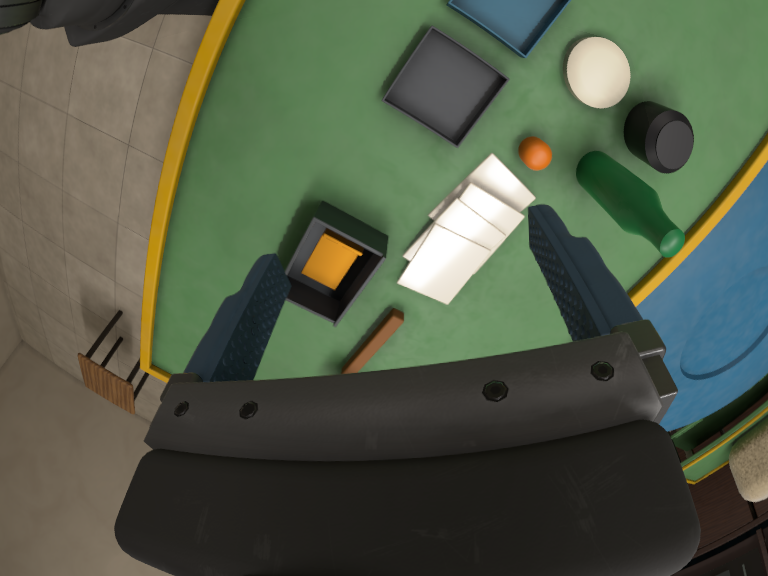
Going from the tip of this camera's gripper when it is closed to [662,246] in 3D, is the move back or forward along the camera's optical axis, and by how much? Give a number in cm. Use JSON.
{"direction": "forward", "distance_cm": 9.7}

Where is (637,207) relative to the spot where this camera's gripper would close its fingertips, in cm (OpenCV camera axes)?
(23.7, -6.0, 12.7)

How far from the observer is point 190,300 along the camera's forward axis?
0.574 meters

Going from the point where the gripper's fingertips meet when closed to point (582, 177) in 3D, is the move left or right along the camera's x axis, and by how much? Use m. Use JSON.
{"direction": "right", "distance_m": 0.234}

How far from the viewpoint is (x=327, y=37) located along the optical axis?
32.3 cm

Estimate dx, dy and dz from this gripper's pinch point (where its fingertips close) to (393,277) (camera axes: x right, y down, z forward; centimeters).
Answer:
(0.7, 0.2, 36.2)

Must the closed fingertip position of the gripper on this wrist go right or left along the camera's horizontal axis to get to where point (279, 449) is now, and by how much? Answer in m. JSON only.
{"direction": "left", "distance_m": 0.027}

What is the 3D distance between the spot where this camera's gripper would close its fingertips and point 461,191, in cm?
30.2

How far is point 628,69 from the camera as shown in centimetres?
29.2

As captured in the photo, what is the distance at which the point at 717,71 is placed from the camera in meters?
0.267

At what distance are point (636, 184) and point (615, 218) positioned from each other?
1.71 inches

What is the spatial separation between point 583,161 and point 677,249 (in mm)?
179

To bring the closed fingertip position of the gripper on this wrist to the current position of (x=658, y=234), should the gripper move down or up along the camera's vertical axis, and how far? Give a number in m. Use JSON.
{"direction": "up", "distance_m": 0.030}

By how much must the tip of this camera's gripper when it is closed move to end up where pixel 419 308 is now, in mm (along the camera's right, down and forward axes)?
(47, 49, 395)

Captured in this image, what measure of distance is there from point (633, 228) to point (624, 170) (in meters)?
0.075

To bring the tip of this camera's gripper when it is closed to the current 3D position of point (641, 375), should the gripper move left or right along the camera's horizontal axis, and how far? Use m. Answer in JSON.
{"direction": "right", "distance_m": 0.040}

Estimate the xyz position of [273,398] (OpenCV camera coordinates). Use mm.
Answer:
(-23, 23, 72)

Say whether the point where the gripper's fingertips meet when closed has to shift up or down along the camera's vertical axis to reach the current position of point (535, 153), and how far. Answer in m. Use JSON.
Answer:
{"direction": "up", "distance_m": 0.133}

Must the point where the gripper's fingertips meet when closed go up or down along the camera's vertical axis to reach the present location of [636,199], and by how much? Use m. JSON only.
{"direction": "up", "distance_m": 0.068}

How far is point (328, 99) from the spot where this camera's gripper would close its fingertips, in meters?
0.300
